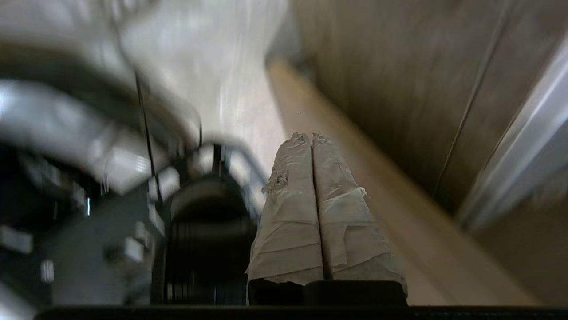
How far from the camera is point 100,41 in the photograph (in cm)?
55.0

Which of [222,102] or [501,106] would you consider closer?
[501,106]

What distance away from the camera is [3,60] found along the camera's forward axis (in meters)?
0.380

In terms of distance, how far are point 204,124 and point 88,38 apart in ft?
1.070

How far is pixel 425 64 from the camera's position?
422 mm

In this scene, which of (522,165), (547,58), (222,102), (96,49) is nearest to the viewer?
(547,58)

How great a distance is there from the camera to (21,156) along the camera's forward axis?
44.3cm

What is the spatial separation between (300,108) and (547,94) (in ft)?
1.531

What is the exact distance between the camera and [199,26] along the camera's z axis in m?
0.621

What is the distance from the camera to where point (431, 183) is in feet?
1.990

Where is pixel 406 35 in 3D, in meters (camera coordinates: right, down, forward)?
(0.181, -0.186, 0.420)

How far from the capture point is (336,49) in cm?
63.4

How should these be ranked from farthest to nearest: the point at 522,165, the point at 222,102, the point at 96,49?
the point at 222,102 → the point at 96,49 → the point at 522,165

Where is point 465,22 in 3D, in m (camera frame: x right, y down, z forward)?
(0.207, -0.159, 0.323)

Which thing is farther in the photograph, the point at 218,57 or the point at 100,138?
the point at 218,57

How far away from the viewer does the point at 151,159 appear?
1.655ft

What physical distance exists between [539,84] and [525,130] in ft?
0.265

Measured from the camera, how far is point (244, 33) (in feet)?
2.224

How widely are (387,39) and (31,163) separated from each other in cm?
61.8

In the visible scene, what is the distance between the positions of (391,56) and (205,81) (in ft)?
1.469

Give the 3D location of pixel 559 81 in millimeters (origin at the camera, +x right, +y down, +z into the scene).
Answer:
(275, -79, 280)

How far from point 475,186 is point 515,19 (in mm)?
299
